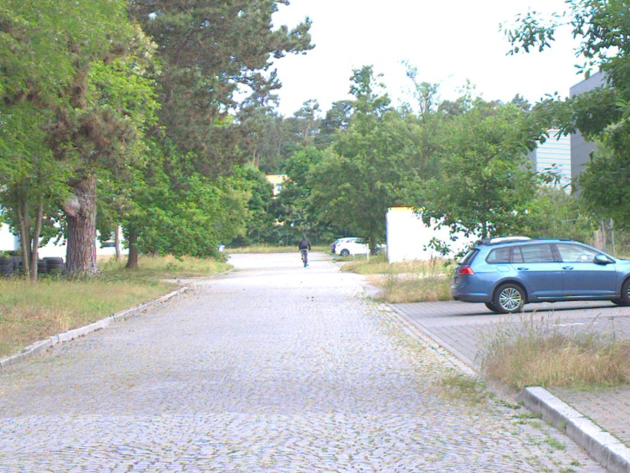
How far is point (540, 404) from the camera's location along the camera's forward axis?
62.8 feet

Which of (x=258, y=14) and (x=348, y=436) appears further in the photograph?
(x=258, y=14)

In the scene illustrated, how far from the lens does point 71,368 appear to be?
26060mm

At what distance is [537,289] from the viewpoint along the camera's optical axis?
137 ft

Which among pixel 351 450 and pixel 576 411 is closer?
pixel 351 450

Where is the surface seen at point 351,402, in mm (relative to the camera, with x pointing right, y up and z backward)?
(346, -1555, -19311)

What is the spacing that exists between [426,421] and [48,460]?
13.3 ft

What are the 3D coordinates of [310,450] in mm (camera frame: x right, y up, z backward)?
(-31, -1545, -14875)

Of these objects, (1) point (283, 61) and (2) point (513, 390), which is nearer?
(2) point (513, 390)

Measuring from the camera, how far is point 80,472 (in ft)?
44.3

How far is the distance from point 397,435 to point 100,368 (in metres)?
10.2

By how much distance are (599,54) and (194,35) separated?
118ft

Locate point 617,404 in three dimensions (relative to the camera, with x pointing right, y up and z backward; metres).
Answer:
(2.56, -1.41, -17.37)

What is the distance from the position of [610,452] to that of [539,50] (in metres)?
7.99

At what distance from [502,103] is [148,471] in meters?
39.8

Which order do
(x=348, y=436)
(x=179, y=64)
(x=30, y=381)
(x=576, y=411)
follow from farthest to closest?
1. (x=179, y=64)
2. (x=30, y=381)
3. (x=576, y=411)
4. (x=348, y=436)

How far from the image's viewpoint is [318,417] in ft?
57.4

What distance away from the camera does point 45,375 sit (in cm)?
2466

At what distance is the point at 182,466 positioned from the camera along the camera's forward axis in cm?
1372

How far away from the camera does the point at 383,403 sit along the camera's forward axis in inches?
751

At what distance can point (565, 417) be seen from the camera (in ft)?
56.6

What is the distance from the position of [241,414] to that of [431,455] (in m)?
3.45

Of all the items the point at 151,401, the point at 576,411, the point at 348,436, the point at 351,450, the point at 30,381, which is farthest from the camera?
the point at 30,381
